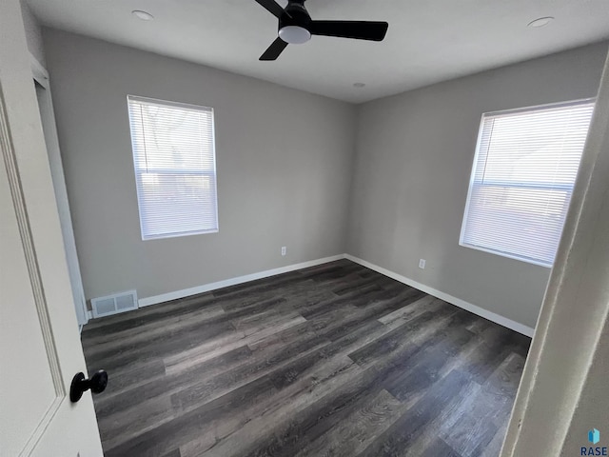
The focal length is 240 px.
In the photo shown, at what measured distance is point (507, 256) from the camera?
2.54m

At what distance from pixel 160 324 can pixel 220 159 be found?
1.89 m

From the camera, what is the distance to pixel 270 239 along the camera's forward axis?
354 centimetres

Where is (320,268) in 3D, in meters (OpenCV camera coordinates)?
(0.26, 0.65, 4.02)

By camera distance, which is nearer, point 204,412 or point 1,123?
point 1,123

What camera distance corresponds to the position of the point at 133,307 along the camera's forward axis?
2.65 meters

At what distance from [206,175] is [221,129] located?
1.84ft

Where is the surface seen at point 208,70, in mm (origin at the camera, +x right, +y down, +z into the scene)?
(-1049, -1727, 2674)

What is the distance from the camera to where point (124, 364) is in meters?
1.93

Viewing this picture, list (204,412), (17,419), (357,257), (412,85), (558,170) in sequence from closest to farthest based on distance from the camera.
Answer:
(17,419), (204,412), (558,170), (412,85), (357,257)

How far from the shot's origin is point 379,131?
12.1ft

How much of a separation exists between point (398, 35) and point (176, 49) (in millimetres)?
2001

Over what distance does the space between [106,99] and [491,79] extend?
3.75 m

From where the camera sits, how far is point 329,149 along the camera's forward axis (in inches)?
152

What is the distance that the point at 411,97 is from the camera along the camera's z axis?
3.20 m

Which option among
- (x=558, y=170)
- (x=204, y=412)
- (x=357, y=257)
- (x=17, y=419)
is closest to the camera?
(x=17, y=419)

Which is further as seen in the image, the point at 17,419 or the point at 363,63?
the point at 363,63

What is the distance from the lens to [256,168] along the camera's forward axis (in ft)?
10.5

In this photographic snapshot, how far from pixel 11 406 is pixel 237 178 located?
282 centimetres

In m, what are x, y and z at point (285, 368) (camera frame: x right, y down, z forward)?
(-0.15, 1.11, 1.93)

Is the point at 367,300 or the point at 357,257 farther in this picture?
the point at 357,257

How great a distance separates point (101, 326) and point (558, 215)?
440 cm

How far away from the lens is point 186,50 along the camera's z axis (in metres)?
2.32
